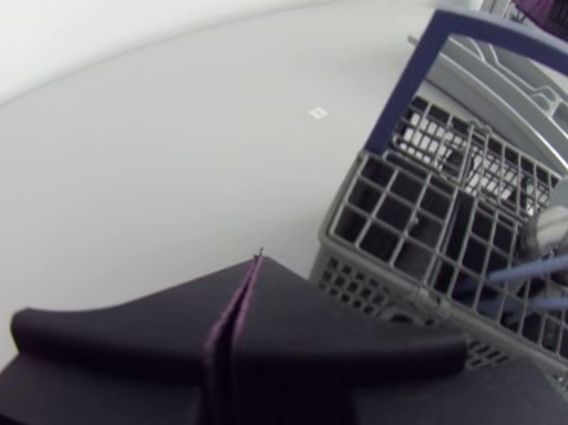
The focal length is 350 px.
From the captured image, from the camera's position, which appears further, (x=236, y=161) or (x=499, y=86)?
(x=499, y=86)

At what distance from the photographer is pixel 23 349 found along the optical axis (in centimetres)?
3.9

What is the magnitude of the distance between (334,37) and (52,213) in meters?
0.488

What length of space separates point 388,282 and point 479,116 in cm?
39.8

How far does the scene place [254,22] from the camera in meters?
0.520

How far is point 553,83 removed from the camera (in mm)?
487

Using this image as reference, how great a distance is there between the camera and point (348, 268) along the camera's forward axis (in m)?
0.168

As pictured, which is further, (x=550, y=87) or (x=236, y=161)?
(x=550, y=87)

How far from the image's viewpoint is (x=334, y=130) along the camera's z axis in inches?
14.65

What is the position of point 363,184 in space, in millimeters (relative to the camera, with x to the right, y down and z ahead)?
(41, -14, 176)

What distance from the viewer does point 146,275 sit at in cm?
24.8

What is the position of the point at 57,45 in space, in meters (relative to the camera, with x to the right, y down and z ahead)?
(-0.308, -0.218, 0.355)

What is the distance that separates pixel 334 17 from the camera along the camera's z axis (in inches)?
22.59

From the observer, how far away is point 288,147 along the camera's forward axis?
0.347 m

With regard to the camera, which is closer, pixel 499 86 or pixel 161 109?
pixel 161 109

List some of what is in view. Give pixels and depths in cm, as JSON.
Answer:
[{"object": "basket", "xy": [458, 208], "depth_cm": 17.6}]

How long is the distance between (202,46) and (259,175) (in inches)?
10.32

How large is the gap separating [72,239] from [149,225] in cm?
7.0
